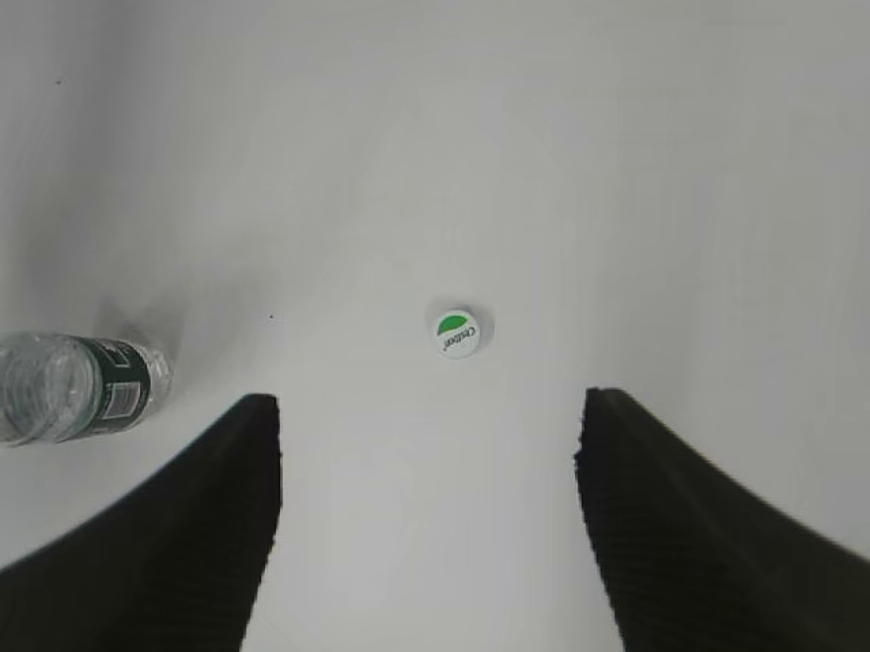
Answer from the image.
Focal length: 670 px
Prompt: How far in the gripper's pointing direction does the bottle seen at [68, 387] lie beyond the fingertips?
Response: 0.202 m.

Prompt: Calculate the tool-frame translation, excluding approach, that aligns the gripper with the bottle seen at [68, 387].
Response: 0.184 m left, 0.110 m down.

